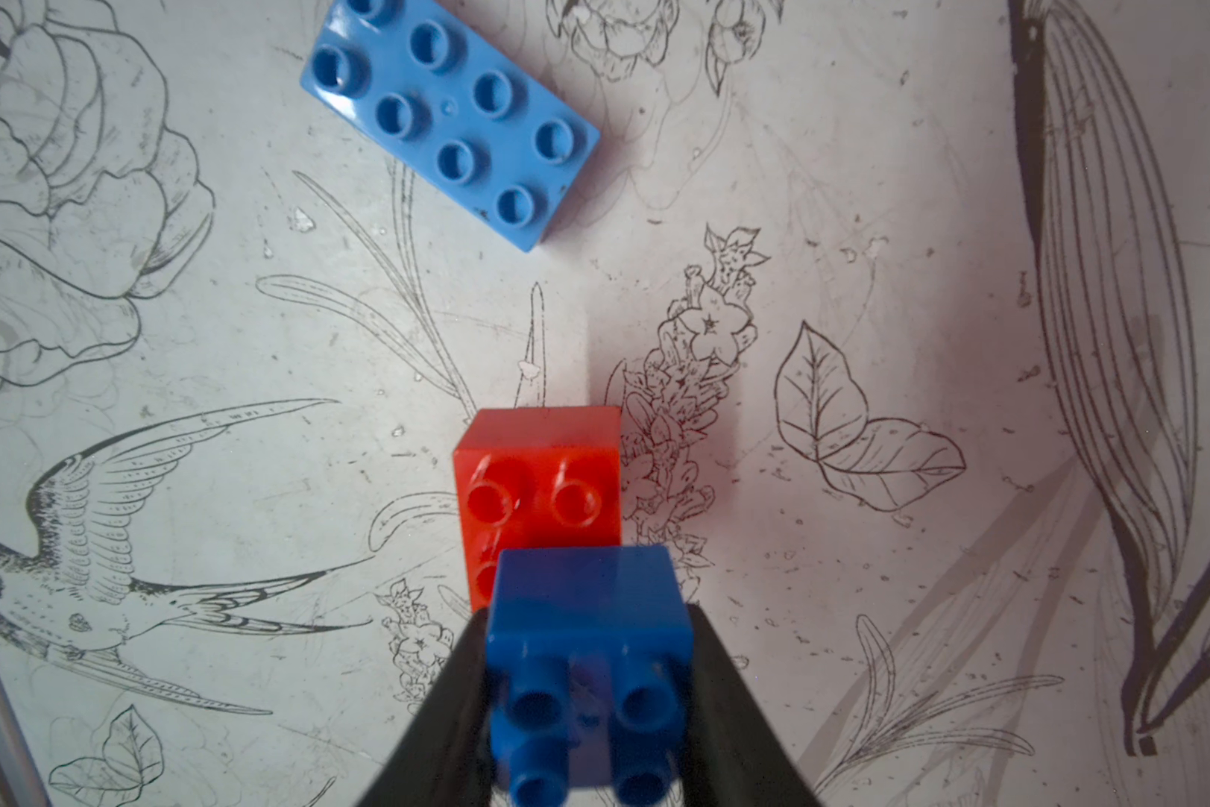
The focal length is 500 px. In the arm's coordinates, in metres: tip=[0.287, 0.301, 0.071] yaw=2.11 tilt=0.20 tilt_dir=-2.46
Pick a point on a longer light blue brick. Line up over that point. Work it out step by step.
Longer light blue brick: pixel (446, 100)
Going straight down, the gripper lands at: (589, 638)
Error right in the image ≈ -0.034 m
Error up in the image ≈ 0.095 m
Image right, in the arm's axes = (cos(yaw), sin(yaw)) = (cos(2.11), sin(2.11)) = (-0.513, 0.858)
Image up, in the arm's axes = (-sin(yaw), cos(yaw)) = (-0.858, -0.513)
Move = error right * image right + error up * image up = -0.034 * (-0.513, 0.858) + 0.095 * (-0.858, -0.513) = (-0.064, -0.078) m
Goal = tip + move = (0.287, 0.301) + (-0.064, -0.078) = (0.223, 0.223) m
Length of the move = sqrt((-0.064)^2 + (-0.078)^2) = 0.101 m
Lined up before moving (within 0.02 m)? 0.101 >= 0.02, so no
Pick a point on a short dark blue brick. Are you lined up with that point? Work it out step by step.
Short dark blue brick: pixel (583, 612)
Going straight down, the gripper lands at: (589, 638)
Error right in the image ≈ 0.000 m
Error up in the image ≈ 0.015 m
Image right, in the arm's axes = (cos(yaw), sin(yaw)) = (cos(2.11), sin(2.11)) = (-0.513, 0.858)
Image up, in the arm's axes = (-sin(yaw), cos(yaw)) = (-0.858, -0.513)
Move = error right * image right + error up * image up = 0.000 * (-0.513, 0.858) + 0.015 * (-0.858, -0.513) = (-0.013, -0.008) m
Goal = tip + move = (0.287, 0.301) + (-0.013, -0.008) = (0.274, 0.293) m
Length of the move = sqrt((-0.013)^2 + (-0.008)^2) = 0.015 m
Lined up (within 0.02 m)? 0.015 < 0.02, so yes
